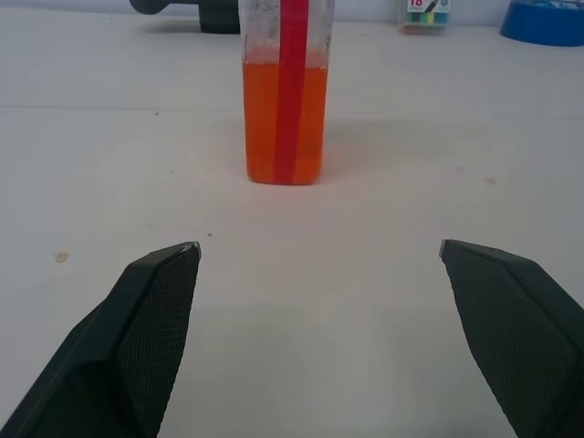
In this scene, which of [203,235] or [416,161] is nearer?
[203,235]

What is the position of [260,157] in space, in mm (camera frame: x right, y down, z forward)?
(-17, -34, 197)

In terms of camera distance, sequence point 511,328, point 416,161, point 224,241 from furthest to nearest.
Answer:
point 416,161 → point 224,241 → point 511,328

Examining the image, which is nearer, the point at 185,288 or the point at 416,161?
the point at 185,288

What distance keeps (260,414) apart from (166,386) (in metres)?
0.034

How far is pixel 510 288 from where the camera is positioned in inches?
2.85

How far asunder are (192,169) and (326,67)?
0.094m

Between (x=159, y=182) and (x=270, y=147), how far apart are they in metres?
0.065

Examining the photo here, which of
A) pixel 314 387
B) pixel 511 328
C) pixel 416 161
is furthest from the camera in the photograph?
pixel 416 161

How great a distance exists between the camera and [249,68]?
0.175 meters

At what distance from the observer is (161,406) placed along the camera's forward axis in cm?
7.2

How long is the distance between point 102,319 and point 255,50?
14.7 cm

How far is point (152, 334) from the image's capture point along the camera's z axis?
70 millimetres

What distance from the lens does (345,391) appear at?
108 mm

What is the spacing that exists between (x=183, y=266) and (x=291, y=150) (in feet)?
0.391

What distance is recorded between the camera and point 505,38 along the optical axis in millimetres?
546

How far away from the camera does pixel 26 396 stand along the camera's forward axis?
55 mm

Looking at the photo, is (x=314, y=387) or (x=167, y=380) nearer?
(x=167, y=380)

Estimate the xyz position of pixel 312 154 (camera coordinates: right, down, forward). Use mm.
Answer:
(11, -36, 197)

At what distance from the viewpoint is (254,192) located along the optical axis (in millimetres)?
195

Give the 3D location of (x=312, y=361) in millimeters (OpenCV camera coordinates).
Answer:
(6, 45, 114)

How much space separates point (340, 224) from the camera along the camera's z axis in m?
0.175

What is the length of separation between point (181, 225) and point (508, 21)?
617mm
